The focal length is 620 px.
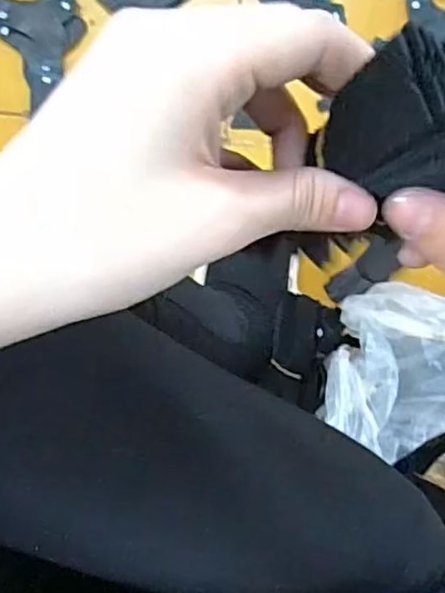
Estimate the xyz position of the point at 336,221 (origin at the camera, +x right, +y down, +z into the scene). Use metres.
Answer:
(0.036, -0.022, 0.195)

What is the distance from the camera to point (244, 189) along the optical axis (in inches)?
7.05

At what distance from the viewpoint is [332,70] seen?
0.599 ft

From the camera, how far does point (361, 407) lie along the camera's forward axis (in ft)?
1.763

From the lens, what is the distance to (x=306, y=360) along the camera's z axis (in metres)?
0.594

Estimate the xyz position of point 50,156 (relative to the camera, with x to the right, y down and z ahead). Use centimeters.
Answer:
(-4.5, -3.6, 17.2)

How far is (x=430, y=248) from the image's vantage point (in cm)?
18.6

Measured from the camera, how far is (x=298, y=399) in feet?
1.922

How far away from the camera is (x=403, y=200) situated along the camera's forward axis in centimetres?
18.5

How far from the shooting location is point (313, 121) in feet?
0.705

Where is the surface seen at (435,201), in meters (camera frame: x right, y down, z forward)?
(0.063, -0.027, 0.182)

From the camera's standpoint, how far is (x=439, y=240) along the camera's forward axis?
18.3 centimetres

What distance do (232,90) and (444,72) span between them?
0.054m

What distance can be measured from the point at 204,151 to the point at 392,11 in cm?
66.7

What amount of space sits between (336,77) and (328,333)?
0.434 m
